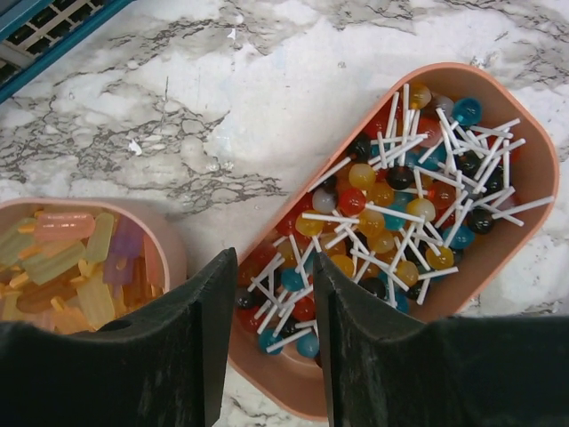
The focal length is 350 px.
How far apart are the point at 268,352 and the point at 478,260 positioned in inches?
4.91

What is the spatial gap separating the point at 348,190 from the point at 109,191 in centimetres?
13.8

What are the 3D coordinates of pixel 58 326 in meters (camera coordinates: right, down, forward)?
(-0.121, 0.058, 0.181)

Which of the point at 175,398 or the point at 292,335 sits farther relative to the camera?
the point at 292,335

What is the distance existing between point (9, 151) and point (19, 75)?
0.044 m

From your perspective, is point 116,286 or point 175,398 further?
point 116,286

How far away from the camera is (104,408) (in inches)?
1.99

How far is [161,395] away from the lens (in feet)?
0.208

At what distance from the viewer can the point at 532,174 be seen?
17.7 centimetres

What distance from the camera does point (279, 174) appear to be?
208 mm

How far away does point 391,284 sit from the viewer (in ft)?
0.623

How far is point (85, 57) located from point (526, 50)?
10.24 inches

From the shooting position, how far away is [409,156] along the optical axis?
18.8 centimetres

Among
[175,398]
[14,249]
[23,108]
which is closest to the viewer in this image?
[175,398]

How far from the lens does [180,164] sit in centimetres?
20.5

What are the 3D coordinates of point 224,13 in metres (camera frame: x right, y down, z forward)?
(-0.036, -0.116, 0.199)

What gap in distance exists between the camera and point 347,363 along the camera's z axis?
0.068 meters
